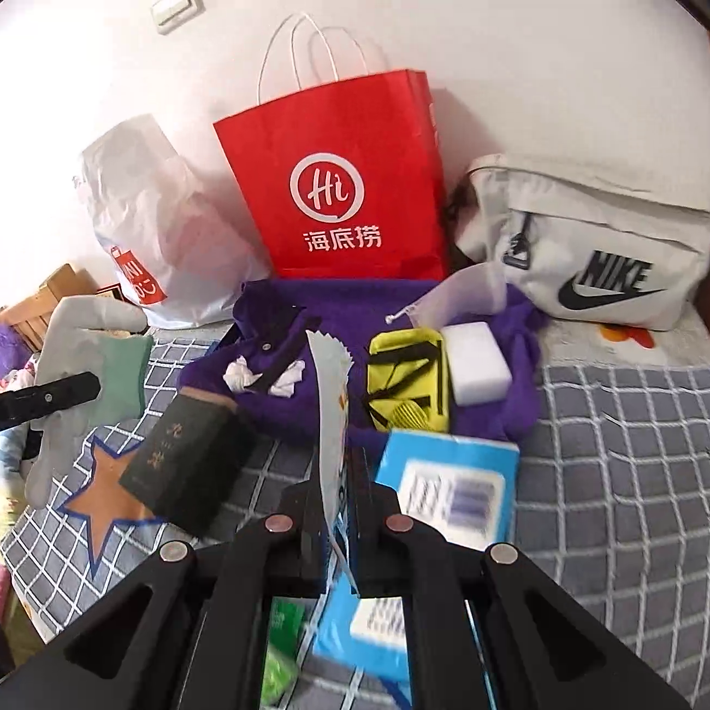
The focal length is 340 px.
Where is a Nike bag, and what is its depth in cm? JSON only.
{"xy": [599, 246], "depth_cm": 25.1}
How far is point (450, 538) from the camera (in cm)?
16.6
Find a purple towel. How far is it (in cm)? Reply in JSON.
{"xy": [492, 409], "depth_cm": 26.7}
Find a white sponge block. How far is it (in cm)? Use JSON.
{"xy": [476, 364], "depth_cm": 27.7}
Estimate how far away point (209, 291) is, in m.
0.43
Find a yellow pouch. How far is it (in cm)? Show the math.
Position in the image: (405, 383)
Endpoints: (367, 379), (450, 380)
Apparent size = √((450 − 367)² + (380 − 379)²) = 83 px
Physical size ≈ 7.5 cm
Distance from the camera = focal length × physical size / apparent size = 340 × 7.5 / 83 = 30.7 cm
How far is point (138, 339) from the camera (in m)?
0.21
